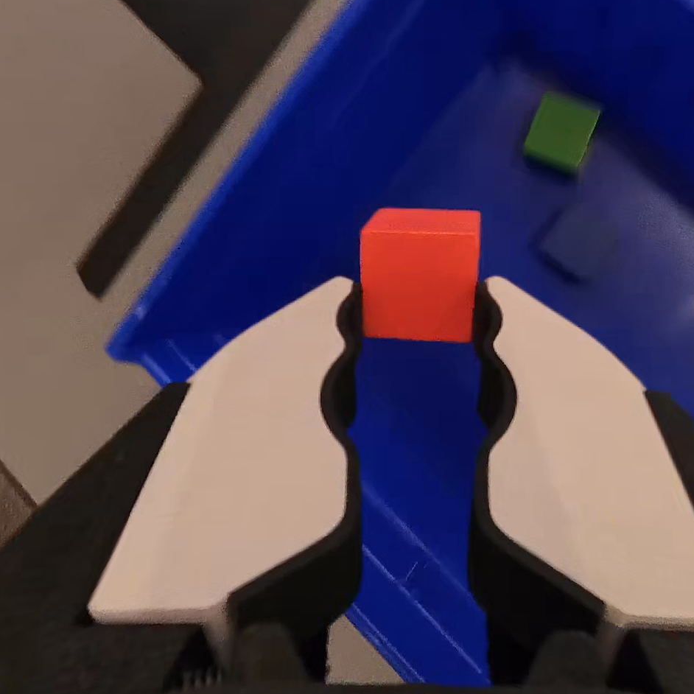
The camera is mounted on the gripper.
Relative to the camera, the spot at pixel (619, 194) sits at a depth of 246 mm.
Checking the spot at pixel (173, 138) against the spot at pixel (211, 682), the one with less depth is the spot at pixel (211, 682).
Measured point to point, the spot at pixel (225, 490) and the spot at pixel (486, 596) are 36 mm apart.
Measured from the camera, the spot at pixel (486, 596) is 75 mm away.
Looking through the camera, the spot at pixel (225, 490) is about 80 mm away.
